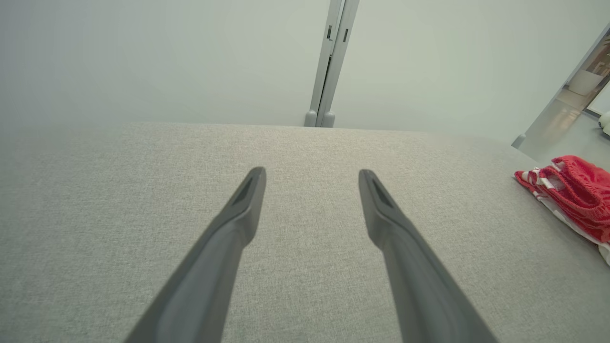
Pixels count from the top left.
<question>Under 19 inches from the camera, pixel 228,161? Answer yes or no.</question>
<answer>yes</answer>
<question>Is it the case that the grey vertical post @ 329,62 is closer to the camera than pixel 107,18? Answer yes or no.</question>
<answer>no</answer>
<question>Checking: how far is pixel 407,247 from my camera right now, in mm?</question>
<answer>68 millimeters</answer>
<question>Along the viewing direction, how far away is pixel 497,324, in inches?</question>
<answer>8.3 inches</answer>
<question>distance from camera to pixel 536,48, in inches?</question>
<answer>31.4 inches</answer>
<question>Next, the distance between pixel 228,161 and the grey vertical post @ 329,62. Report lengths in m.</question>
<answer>0.544 meters</answer>
